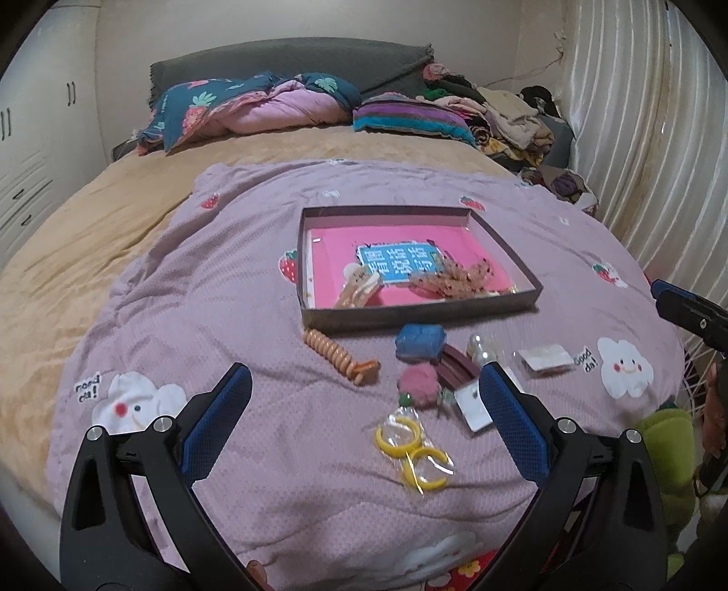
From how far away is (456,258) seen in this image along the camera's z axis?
40.8 cm

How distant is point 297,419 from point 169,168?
102.0 centimetres

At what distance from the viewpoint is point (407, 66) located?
1.590 metres

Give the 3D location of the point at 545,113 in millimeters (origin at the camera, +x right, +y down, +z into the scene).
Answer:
(1423, -1381, 1515)

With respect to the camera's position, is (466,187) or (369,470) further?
(466,187)

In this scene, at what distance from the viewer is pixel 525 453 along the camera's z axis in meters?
0.064

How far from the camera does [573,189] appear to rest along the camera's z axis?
4.225 feet

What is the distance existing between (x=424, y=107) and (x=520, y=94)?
1.237 metres

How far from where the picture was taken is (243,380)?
0.098 m

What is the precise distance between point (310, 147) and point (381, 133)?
1.382ft

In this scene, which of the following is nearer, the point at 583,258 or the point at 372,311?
the point at 372,311

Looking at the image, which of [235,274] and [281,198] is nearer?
[235,274]

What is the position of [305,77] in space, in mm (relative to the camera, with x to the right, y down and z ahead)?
(-291, -1075, 1096)

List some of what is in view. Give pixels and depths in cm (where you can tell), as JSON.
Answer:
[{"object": "shallow dark box", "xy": [410, 314], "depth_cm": 28.8}, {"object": "pink pompom", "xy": [419, 389], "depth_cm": 22.3}, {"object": "hair clip", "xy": [360, 284], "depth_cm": 30.1}, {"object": "orange spiral tie", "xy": [339, 357]}, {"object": "curtain", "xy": [637, 159]}, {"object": "quilt", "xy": [228, 282], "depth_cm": 33.3}]

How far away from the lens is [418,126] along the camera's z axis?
113.2 cm

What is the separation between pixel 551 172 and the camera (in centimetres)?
142.1

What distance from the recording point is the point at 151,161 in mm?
891

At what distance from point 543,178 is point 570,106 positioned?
72.4 centimetres
